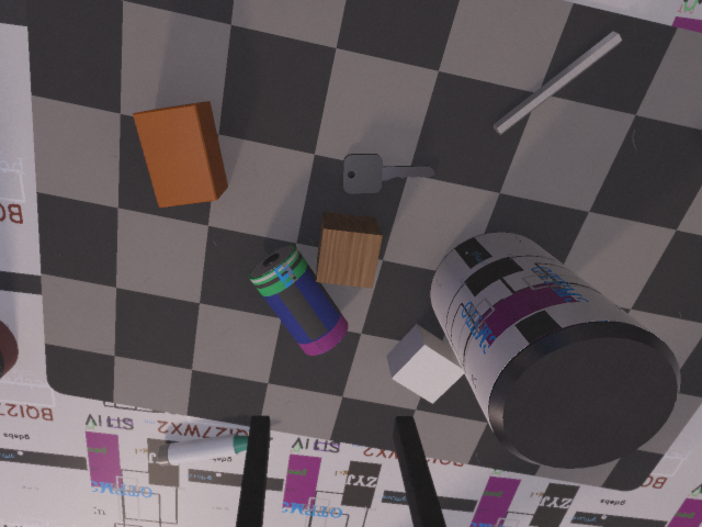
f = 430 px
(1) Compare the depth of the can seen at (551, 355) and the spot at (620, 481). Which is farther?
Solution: the spot at (620, 481)
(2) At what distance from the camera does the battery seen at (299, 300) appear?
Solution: 241 millimetres
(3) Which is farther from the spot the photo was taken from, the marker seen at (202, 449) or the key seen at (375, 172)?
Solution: the marker
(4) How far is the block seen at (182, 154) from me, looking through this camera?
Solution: 205 millimetres
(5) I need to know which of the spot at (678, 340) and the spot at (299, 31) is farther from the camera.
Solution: the spot at (678, 340)
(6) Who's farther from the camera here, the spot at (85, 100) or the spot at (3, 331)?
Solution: the spot at (3, 331)
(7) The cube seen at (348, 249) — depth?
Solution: 231 millimetres
